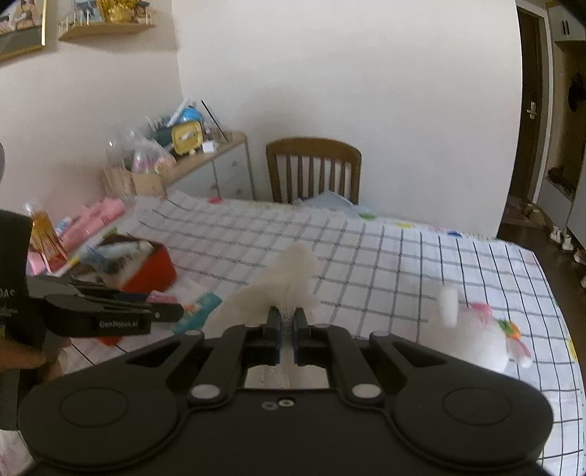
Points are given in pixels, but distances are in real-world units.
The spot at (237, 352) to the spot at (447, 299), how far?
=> About 22.3 centimetres apart.
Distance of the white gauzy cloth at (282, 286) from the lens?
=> Roughly 14.7 centimetres from the viewpoint.
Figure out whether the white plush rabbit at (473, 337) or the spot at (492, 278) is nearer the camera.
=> Pretty sure it's the white plush rabbit at (473, 337).
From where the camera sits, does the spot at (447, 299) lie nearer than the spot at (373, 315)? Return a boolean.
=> true
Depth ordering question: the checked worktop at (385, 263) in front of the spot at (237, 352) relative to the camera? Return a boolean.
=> false
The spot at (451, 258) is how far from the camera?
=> Roughly 41.9 centimetres.
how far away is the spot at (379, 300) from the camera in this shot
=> It's roughly 36.6 centimetres from the lens.
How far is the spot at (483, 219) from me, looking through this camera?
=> 105.6 centimetres.
